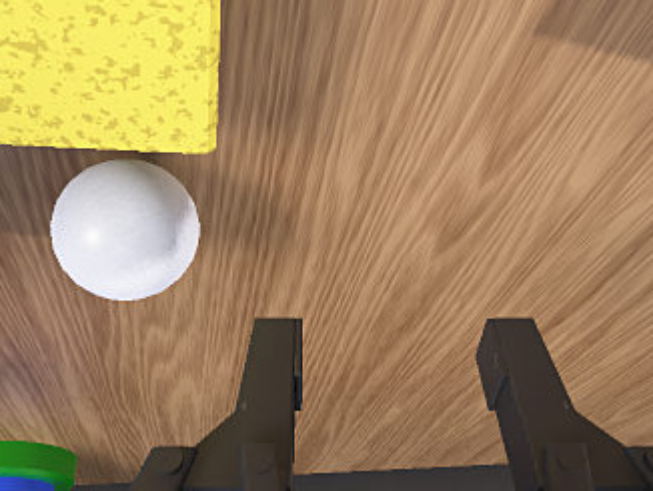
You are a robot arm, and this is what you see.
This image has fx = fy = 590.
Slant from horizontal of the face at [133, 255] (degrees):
36
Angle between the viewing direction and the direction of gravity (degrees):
56
